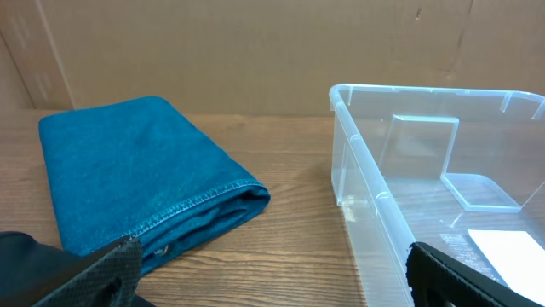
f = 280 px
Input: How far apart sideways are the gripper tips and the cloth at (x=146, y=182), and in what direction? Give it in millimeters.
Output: left: 141 millimeters
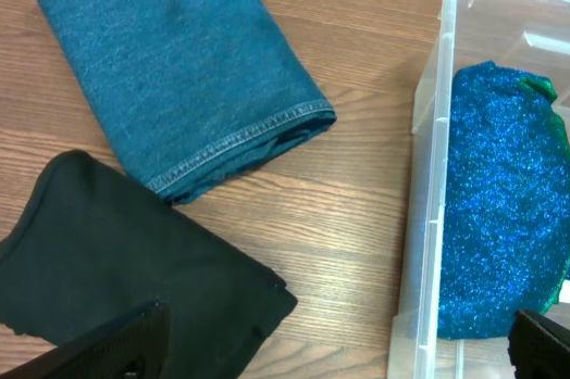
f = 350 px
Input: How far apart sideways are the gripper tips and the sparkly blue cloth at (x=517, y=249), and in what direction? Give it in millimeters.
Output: right: 157 millimeters
